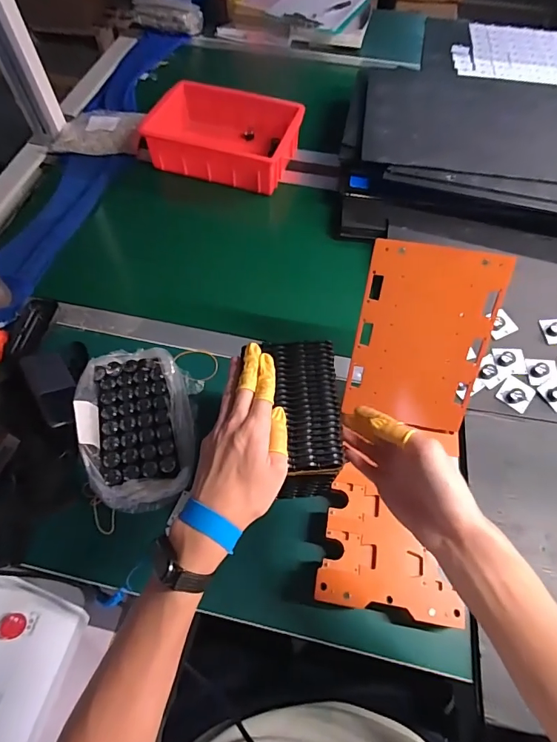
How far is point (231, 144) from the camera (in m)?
0.850
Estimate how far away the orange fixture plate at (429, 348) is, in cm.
53.1
